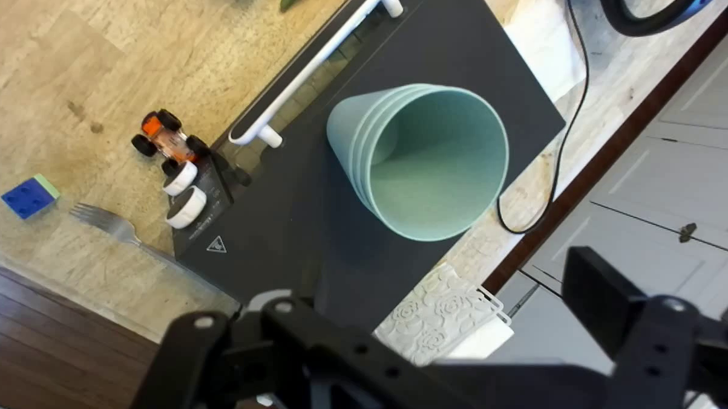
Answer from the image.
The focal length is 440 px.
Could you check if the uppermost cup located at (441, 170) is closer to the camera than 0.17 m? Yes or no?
no
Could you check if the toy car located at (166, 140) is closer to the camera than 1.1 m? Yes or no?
yes
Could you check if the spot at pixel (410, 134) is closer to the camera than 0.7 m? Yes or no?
yes
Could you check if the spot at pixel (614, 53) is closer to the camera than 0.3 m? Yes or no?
no
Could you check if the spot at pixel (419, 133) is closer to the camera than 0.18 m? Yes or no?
no
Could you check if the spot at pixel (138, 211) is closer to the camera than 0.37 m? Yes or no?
no
